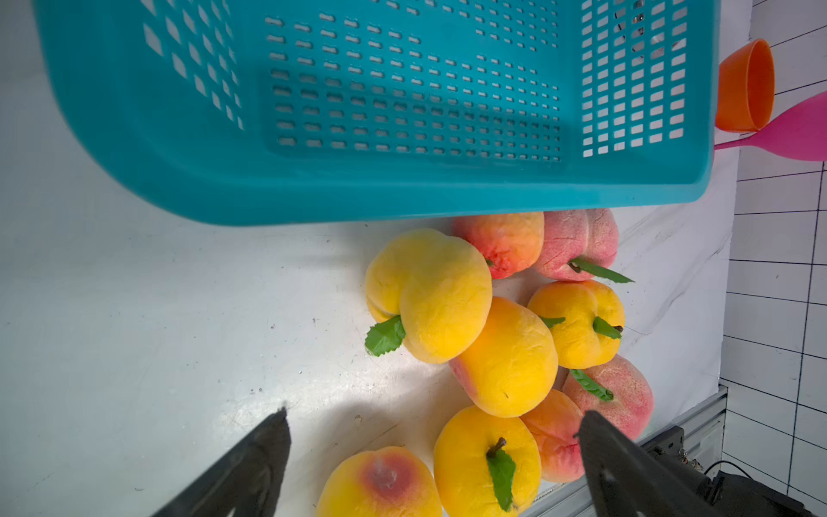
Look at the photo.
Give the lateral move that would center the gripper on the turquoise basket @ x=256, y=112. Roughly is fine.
4 in left
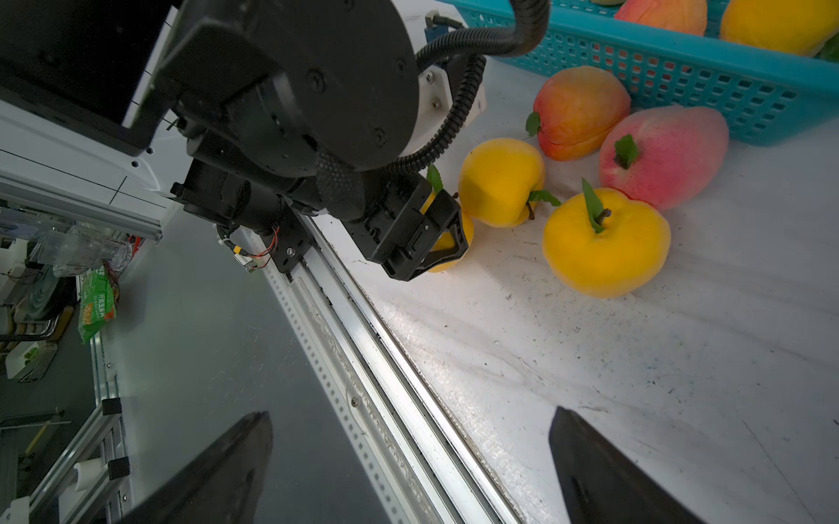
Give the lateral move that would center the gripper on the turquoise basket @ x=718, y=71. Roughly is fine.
8 in right
